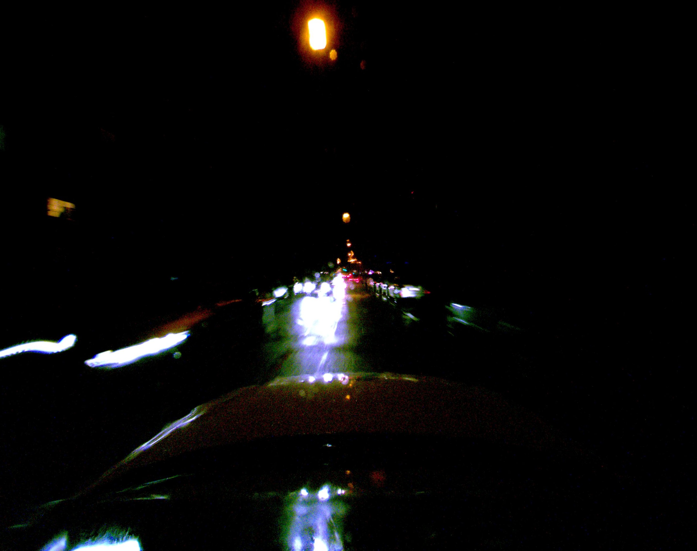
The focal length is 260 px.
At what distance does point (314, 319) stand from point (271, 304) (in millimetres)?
2315

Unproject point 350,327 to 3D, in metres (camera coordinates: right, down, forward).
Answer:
(-0.09, 1.58, 7.82)

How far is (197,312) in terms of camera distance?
14.0 feet

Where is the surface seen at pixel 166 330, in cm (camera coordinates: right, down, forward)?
(-256, 76, 358)

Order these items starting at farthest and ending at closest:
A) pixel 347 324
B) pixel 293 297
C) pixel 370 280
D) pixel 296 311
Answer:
pixel 370 280 > pixel 293 297 > pixel 296 311 > pixel 347 324

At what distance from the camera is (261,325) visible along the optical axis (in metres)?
6.55

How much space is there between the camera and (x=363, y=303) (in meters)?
14.4

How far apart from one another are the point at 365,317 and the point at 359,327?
6.09ft

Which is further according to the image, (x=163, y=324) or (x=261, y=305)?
(x=261, y=305)

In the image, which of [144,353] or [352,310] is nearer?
[144,353]

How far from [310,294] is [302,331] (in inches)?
549

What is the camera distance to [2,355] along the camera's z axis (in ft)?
18.5

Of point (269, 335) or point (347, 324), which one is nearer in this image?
point (269, 335)

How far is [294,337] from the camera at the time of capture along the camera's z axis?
6649mm

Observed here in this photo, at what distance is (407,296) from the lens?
1358 centimetres

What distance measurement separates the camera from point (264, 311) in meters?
6.45

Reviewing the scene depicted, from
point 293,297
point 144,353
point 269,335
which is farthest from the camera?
point 293,297

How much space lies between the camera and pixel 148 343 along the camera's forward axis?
342 cm

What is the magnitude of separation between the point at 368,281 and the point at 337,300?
44.7ft

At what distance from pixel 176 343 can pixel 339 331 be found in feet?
13.9

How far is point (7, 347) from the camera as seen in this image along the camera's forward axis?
6.27 meters

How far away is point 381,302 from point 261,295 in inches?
377

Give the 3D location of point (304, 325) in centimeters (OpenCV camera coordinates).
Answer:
(-151, 157, 807)
